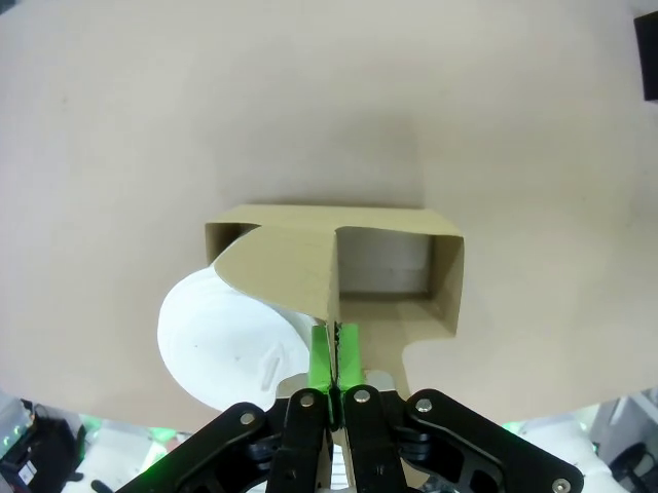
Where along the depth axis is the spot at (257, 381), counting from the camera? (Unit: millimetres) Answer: 244 millimetres
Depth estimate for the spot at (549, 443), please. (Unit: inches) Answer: 20.4 inches
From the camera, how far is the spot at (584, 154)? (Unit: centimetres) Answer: 33.8 centimetres
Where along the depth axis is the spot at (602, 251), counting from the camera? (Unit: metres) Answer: 0.363 metres
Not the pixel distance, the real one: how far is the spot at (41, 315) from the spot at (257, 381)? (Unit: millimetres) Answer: 384 millimetres
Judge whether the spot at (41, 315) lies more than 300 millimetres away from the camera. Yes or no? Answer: Yes
